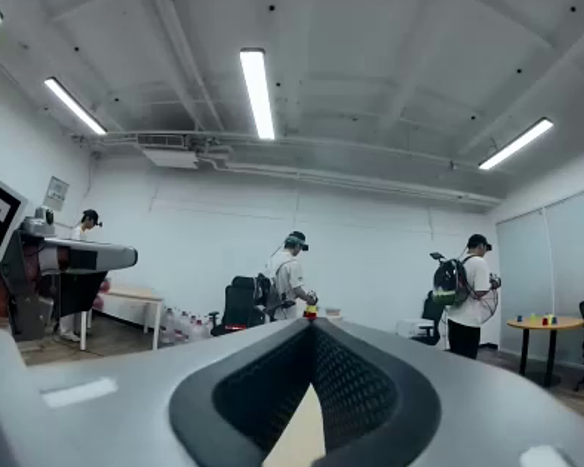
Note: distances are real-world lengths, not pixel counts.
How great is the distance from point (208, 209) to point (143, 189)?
149.9 centimetres

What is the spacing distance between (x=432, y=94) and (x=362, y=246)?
265.7 cm

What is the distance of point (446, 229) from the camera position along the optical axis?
3.68 m

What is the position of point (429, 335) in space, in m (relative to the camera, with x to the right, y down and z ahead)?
(1.970, 1.550, 2.806)

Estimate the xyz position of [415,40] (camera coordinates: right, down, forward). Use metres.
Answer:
(1.405, -2.248, 1.824)

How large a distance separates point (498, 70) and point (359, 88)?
200.7 centimetres

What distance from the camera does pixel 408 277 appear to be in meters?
3.51

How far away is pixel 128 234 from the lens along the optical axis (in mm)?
3742

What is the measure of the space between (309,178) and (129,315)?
396.2cm

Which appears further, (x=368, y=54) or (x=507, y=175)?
(x=507, y=175)

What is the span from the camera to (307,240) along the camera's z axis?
12.053ft

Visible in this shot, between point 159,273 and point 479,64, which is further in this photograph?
point 159,273

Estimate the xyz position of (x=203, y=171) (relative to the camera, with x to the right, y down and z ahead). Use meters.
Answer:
(-1.656, -1.133, 3.968)

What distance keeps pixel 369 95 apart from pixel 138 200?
14.619 feet

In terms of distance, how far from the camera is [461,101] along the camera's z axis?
2.48 meters

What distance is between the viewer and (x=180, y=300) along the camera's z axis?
3495 millimetres

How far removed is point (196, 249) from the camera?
3668 mm

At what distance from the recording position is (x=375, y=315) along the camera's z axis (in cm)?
341.2

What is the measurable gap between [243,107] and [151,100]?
1.50 m

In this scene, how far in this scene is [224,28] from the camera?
6.362 ft

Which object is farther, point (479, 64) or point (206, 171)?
point (206, 171)
